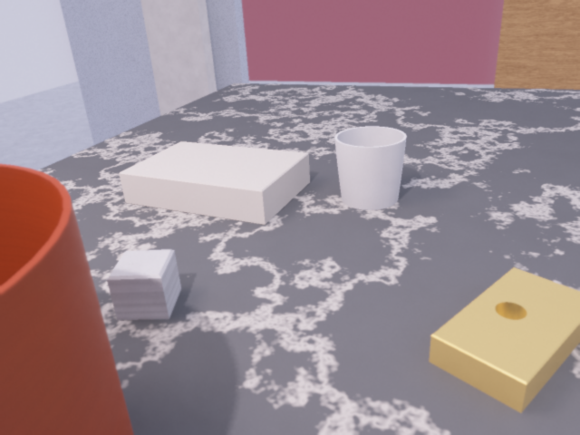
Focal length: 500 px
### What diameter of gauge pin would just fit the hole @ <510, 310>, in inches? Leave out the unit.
0.5

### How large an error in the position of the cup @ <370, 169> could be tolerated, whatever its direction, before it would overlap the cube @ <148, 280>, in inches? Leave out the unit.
5.4

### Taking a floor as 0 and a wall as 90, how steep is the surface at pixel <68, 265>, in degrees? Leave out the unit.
90

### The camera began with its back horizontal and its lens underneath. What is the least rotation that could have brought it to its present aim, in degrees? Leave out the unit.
64

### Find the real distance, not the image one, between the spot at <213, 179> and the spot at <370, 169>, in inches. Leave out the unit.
4.2

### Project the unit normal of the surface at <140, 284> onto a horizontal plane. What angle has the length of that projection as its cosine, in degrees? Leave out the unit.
0

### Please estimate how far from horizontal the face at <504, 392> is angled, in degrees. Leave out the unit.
90

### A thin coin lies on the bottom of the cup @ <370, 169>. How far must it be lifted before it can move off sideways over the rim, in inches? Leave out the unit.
1.8

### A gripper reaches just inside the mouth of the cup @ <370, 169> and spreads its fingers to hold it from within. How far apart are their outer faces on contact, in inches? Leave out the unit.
1.8

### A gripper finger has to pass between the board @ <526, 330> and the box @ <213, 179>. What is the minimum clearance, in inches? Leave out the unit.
6.0

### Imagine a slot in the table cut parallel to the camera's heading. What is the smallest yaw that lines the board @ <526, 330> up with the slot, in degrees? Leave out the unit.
49

